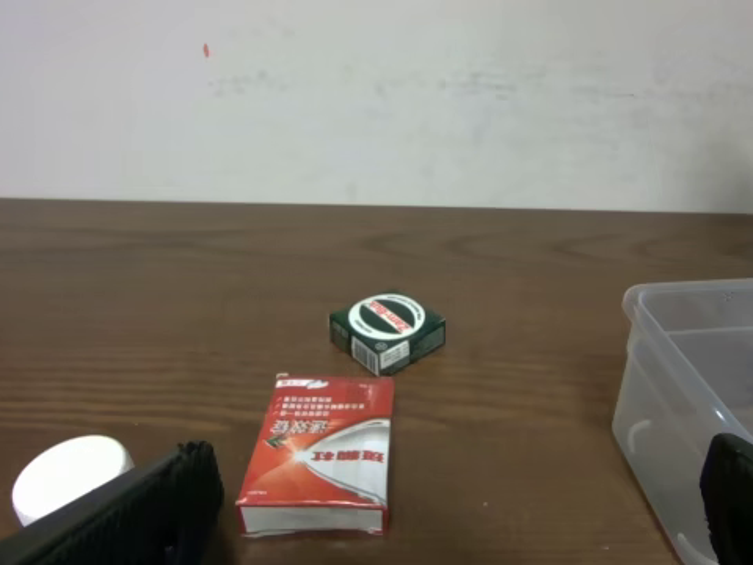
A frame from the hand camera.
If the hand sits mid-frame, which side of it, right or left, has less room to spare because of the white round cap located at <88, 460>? left
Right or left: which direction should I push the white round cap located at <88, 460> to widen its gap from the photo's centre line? left
